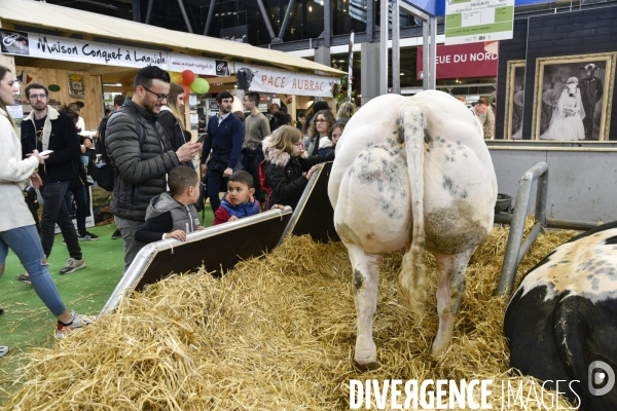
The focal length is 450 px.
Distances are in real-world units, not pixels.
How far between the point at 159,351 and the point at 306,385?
2.04ft

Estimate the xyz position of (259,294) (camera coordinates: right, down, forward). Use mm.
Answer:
(-276, 503, 2521)

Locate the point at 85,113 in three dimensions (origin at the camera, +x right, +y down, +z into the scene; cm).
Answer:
(-426, -176, 853)

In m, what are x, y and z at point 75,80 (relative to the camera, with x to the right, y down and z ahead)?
(-4.32, -2.32, 8.27)

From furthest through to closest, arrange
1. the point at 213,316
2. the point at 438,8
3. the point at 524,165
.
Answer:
1. the point at 438,8
2. the point at 524,165
3. the point at 213,316

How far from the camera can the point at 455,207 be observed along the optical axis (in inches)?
68.6

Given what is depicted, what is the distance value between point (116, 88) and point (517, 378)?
35.9ft

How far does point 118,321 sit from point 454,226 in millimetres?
1382

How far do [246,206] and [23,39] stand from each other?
12.0 feet

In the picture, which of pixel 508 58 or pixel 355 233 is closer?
pixel 355 233

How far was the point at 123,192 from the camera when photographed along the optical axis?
2752 mm

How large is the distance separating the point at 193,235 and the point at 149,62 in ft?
16.3

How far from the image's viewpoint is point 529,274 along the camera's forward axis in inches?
83.7

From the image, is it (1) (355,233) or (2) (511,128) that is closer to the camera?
(1) (355,233)

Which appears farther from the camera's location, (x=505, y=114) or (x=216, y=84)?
(x=216, y=84)

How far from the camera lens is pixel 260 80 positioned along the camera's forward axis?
8.46 m

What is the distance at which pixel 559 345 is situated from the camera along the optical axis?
166cm

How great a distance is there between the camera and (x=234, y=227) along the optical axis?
265 cm

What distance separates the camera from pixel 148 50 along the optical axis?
6488 millimetres

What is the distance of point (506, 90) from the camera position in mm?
7191

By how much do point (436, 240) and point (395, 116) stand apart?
543 mm

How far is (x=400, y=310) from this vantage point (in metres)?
2.46

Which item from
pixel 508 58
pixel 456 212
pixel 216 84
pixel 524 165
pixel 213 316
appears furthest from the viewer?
pixel 216 84
